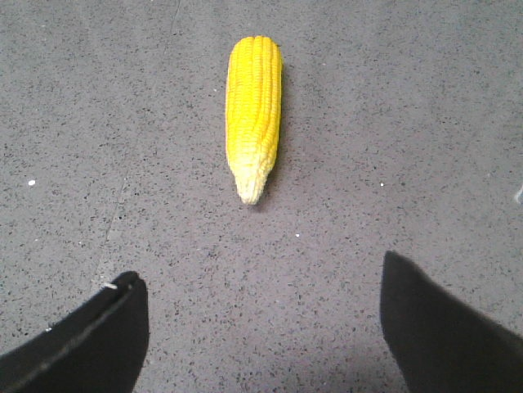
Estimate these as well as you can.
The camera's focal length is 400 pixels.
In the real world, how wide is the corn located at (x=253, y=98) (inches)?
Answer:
1.8 in.
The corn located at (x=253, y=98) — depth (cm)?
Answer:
33.9 cm.
